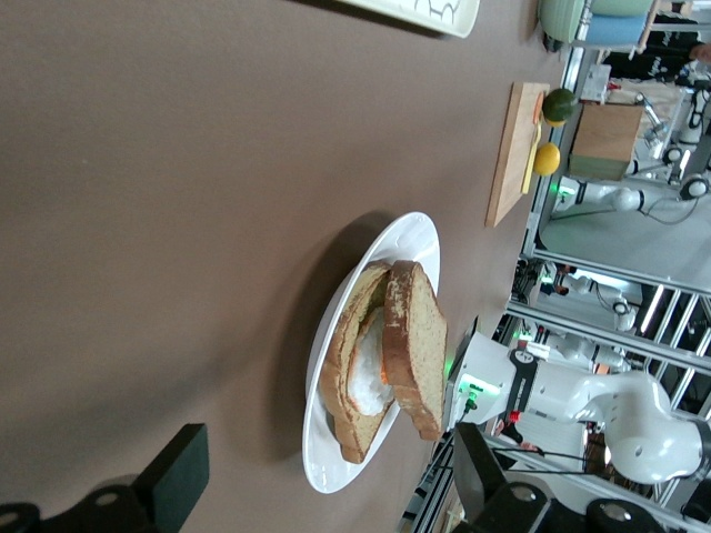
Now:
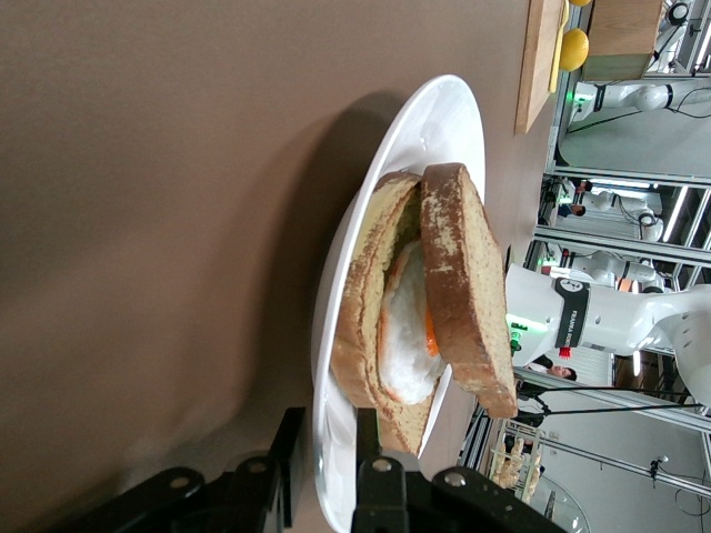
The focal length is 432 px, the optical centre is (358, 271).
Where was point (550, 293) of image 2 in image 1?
[505, 362]
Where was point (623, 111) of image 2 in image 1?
[601, 208]
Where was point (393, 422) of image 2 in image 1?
[352, 424]
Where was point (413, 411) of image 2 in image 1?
[367, 422]
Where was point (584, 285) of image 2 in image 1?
[535, 359]
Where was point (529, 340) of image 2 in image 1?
[484, 401]
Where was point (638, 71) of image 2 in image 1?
[617, 174]
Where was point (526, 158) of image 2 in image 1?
[497, 243]
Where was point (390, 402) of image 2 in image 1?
[352, 410]
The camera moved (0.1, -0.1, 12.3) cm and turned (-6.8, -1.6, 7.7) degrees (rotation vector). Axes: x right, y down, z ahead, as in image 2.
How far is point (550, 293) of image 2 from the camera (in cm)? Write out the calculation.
Match in image 1: (505, 362)
Lens distortion: small
With the camera's turn undone = (505, 362) rotated by (6.8, 1.6, -7.7) degrees = (524, 289)
Shift in x = 524 − 550 = -26 px
Pixels from centre = 524 − 358 = 166 px
Depth = (focal length × move right − pixels from centre × move ahead) / shift = (432 × 0.1 − 166 × 12.3) / (-26) = (43.2 − 2041.8) / (-26) = -1998.6 / (-26) = 76.9 cm
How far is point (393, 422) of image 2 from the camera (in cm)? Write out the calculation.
Match in image 1: (352, 424)
Lens distortion: small
With the camera's turn undone = (352, 424) rotated by (6.8, 1.6, -7.7) degrees = (381, 367)
Shift in y = 367 − 422 = -55 px
Pixels from centre = 367 − 271 = 96 px
Depth = (focal length × move down − pixels from centre × move ahead) / shift = (432 × (-0.1) − 96 × 12.3) / (-55) = (-43.2 − 1180.8) / (-55) = -1224 / (-55) = 22.3 cm
